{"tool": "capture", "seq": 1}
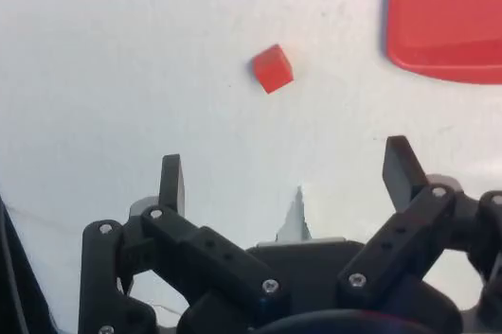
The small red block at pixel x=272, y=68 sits 55.6 cm from the camera.
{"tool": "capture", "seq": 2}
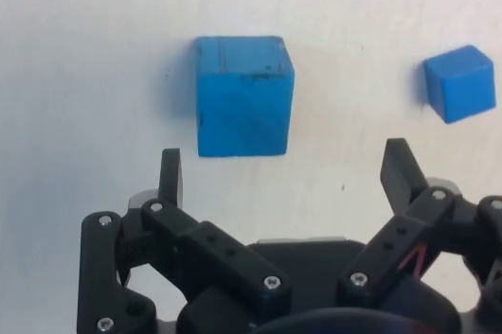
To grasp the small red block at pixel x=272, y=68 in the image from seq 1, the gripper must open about 3.6 cm.
